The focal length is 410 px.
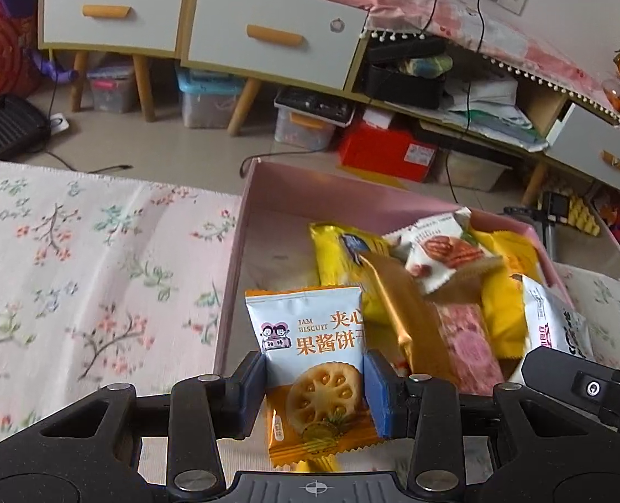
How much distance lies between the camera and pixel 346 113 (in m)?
0.94

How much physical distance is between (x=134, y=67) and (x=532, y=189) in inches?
44.55

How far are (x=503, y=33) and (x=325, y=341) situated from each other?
3.218 feet

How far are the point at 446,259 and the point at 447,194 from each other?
83.8 cm

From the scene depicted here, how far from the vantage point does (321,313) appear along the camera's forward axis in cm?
14.7

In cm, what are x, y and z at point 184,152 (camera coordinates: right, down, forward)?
(-29.4, -23.3, 91.7)

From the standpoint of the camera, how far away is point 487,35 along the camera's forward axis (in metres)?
0.80

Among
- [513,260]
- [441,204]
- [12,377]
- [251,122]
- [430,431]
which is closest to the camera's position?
[430,431]

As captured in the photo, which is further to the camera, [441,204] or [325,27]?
[325,27]

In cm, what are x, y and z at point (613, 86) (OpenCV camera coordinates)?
(96.5, -53.5, 97.8)

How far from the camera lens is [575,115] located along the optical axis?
85.2 centimetres

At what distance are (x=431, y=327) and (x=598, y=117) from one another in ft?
3.29

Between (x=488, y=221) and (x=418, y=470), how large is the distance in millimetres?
303

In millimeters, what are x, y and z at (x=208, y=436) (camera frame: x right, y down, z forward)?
(-20, 36, 73)

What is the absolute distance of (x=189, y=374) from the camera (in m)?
0.21

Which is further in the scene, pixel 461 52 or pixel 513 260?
pixel 461 52

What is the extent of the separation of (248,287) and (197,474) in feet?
0.66

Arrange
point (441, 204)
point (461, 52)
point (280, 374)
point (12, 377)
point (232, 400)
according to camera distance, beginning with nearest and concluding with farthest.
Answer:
point (232, 400) < point (280, 374) < point (12, 377) < point (441, 204) < point (461, 52)

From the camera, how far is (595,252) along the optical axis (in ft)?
3.64

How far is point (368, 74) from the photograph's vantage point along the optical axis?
2.819ft

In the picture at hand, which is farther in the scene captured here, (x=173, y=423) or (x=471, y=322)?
(x=471, y=322)

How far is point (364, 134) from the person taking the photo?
96.7 cm

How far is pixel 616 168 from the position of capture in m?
0.94
